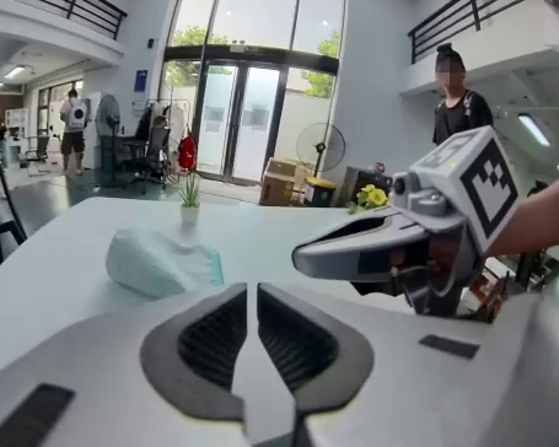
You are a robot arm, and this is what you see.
What is the depth value of the point at <256, 46>?
2.30 m
please estimate depth for the point at <170, 149>
2.49 m
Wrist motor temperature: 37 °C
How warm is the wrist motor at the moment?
37 °C
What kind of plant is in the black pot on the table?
The pot is white; it holds a spiky green plant.
Give me the range from the camera to the pouch located at <159, 259>.
0.25 m
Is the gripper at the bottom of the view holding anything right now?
No, it looks empty.
which of the point at <143, 132> and the point at <111, 274> does the camera see from farther away
The point at <143, 132>
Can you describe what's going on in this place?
A white table fills the foreground of a bright, high-ceilinged room, with a pale blue item and a small potted plant on it. Dark gripper fingers are at the bottom, and another gripper device with a black-and-white marker cube is on the right. Behind the table are tall glass doors, fans, boxes and a couple of people standing.
